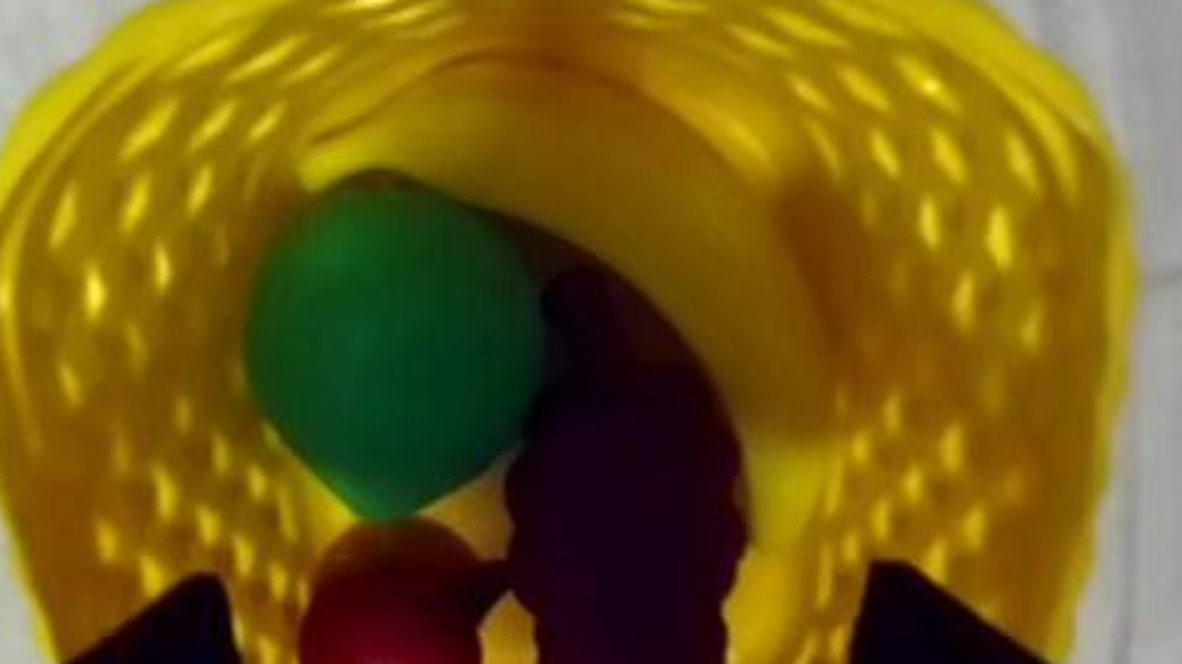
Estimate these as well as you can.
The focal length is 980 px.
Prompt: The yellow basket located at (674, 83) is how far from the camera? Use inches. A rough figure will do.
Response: 8 inches or so.

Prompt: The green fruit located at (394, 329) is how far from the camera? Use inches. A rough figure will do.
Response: 7 inches or so.

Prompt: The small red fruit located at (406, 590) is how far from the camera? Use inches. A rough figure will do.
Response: 9 inches or so.

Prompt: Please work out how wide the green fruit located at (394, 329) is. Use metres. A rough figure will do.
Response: Somewhere near 0.06 metres.

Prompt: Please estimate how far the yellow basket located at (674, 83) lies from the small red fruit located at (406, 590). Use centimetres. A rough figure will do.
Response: They're about 13 centimetres apart.

